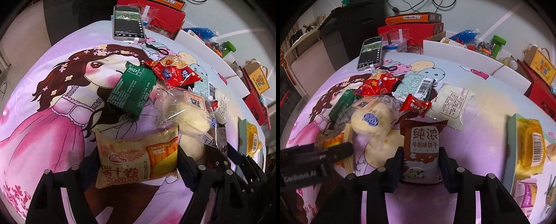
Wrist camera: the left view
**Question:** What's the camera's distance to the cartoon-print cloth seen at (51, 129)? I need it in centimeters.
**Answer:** 10.4

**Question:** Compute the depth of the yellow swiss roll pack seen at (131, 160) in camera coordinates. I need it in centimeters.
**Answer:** 8.6

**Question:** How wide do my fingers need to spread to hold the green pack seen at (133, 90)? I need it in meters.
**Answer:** 0.042

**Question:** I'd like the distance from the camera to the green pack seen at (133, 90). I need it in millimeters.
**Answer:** 122

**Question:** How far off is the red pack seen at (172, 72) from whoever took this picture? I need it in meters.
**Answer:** 0.134

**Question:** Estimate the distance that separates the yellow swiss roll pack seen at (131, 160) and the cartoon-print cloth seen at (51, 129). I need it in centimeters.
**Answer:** 11.0

